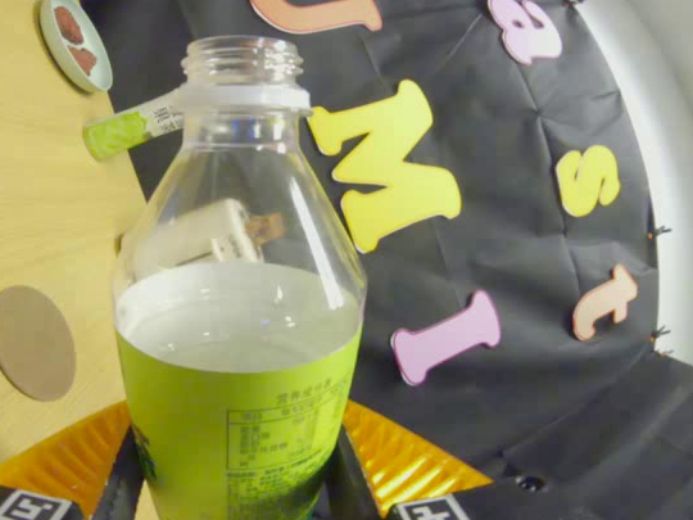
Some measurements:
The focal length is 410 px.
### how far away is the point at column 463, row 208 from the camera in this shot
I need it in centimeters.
The point at column 463, row 208 sits about 90.2 cm away.

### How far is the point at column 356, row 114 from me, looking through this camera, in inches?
Maybe 31.3 in.

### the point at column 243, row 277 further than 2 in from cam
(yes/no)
Yes.

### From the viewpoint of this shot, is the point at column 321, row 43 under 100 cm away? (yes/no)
Yes.

